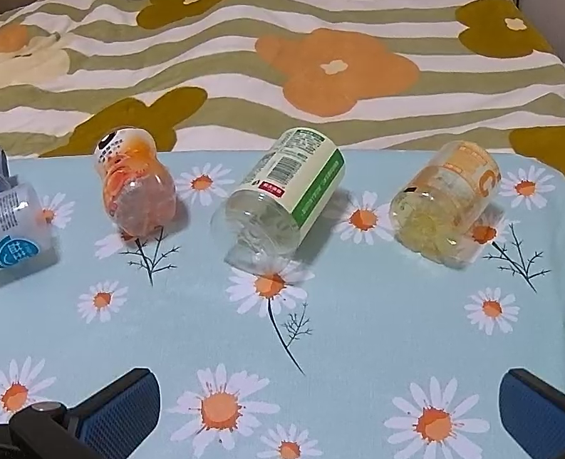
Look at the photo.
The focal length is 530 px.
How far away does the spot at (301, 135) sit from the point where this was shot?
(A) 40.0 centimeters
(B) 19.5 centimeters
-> A
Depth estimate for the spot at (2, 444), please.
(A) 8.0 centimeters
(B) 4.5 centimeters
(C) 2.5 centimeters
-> A
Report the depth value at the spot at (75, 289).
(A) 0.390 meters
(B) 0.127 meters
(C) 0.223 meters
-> A
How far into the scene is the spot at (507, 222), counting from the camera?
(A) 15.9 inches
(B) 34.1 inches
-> A
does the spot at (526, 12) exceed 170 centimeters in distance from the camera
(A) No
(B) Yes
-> A
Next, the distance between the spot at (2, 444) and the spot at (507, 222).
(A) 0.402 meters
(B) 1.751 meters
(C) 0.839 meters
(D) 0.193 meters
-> A
